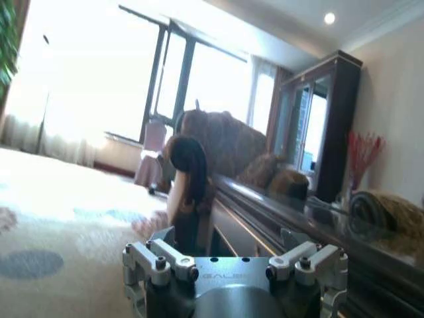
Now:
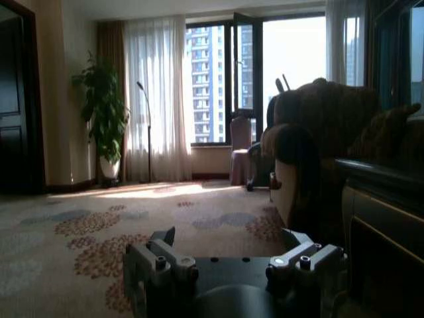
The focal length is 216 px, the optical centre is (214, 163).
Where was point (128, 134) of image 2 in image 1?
[17, 91]
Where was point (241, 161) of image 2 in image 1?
[149, 164]
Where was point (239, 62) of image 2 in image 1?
[167, 68]
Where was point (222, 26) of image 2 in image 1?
[156, 25]
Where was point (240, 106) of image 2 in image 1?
[159, 111]
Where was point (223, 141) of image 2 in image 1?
[137, 139]
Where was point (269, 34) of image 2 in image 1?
[199, 56]
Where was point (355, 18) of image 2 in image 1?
[268, 77]
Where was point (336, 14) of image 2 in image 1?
[255, 67]
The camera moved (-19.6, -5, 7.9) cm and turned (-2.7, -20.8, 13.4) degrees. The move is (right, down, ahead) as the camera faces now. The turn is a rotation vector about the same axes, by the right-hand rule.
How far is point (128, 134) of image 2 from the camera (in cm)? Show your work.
In image 1: (17, 91)
Lens distortion: small, but non-square pixels can throw off triangulation
Estimated depth: about 428.2 cm
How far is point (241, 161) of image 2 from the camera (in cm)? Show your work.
In image 1: (149, 164)
Lens distortion: small
Corrected for the turn = (149, 164) rotated by (2.7, 20.8, -13.4) degrees = (229, 159)
Parallax in x = 229 - 241 = -12 px
Pixels from centre = 229 - 214 = 15 px
Depth = (focal length * move right - pixels from centre * move ahead) / parallax = (216 * (-19.6) - 15 * 7.9) / (-12) = (-4233.6 - 118.5) / (-12) = -4352.1 / (-12) = 362.7 cm
